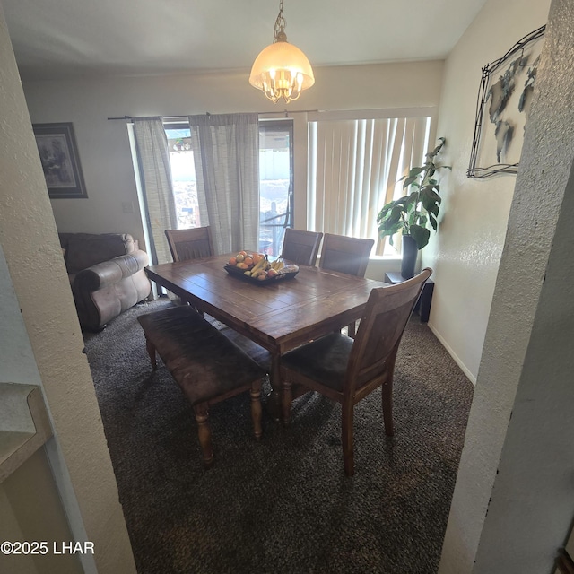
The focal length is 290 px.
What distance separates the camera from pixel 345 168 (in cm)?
330

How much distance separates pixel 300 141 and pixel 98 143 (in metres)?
2.33

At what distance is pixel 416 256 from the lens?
3080 millimetres

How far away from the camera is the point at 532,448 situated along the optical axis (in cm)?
60

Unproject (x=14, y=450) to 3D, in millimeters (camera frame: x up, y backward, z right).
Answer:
(-290, -521, -483)

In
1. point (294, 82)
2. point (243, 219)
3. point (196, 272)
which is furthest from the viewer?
point (243, 219)

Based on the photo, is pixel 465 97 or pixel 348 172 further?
pixel 348 172

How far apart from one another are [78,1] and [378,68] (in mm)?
2532

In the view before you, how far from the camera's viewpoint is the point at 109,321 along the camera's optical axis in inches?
119

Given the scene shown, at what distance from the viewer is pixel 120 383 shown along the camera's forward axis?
210cm

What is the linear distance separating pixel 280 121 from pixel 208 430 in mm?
3154

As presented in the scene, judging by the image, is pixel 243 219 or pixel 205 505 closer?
pixel 205 505

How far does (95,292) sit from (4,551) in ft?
8.36

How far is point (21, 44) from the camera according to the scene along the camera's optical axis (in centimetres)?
247

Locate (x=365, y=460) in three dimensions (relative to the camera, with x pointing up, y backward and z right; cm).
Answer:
(-86, -146, 39)

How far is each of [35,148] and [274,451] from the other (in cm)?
152

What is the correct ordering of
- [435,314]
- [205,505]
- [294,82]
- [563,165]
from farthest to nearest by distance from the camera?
[435,314] > [294,82] > [205,505] > [563,165]

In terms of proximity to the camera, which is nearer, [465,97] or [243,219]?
[465,97]

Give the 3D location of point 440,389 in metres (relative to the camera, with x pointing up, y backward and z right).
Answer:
(-0.69, -1.98, 1.04)

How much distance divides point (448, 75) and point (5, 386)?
3.66 metres

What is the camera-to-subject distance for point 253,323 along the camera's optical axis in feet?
4.41

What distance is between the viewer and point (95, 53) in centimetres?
268

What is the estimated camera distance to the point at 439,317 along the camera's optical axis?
273cm
